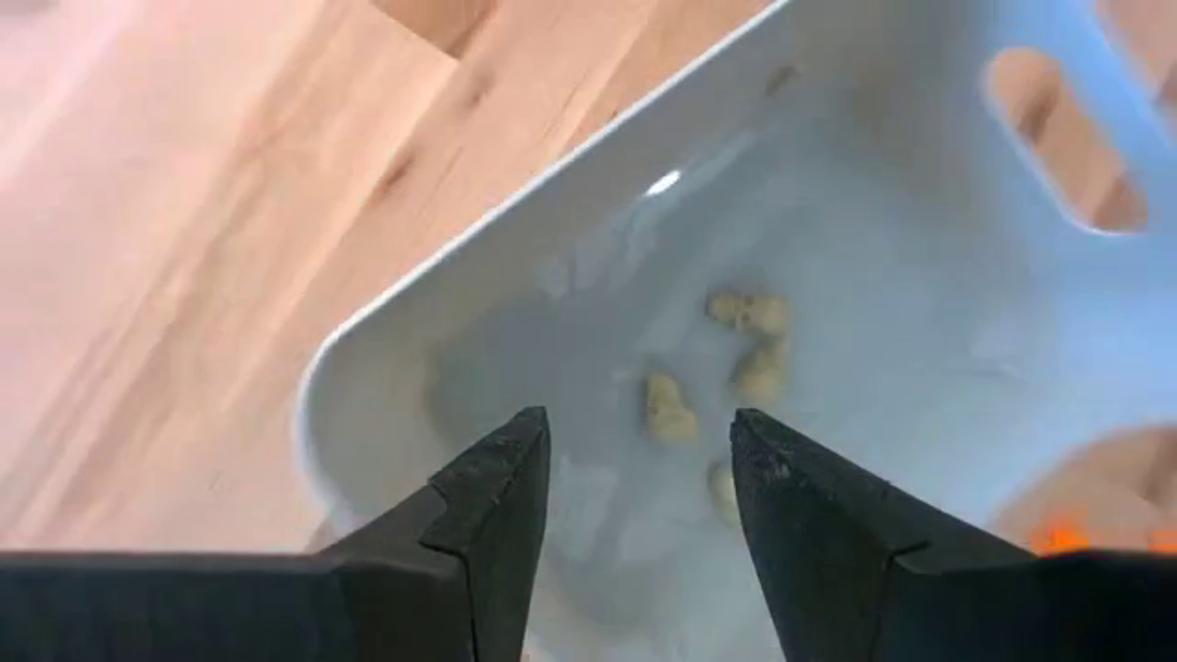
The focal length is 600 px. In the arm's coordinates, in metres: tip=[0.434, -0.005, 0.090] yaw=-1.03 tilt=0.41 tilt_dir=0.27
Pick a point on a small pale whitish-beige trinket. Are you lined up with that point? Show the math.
Small pale whitish-beige trinket: at (672, 422)
Going straight down, the gripper lands at: (592, 405)
Gap right in the image ≈ 0.028 m
Gap up in the image ≈ -0.006 m
Image right, in the arm's axes = (cos(yaw), sin(yaw)) = (cos(-1.03), sin(-1.03)) = (0.515, -0.857)
Image up, in the arm's axes = (-sin(yaw), cos(yaw)) = (0.857, 0.515)
Move = gap right · image right + gap up · image up = 0.028 · (0.515, -0.857) + (-0.006) · (0.857, 0.515) = (0.009, -0.027) m
Target = tip + move = (0.434, -0.005) + (0.009, -0.027) = (0.443, -0.032) m
Distance to move = √(0.009² + (-0.027)²) = 0.028 m
Lined up (within 0.02 m)? 0.028 ≥ 0.02, so no
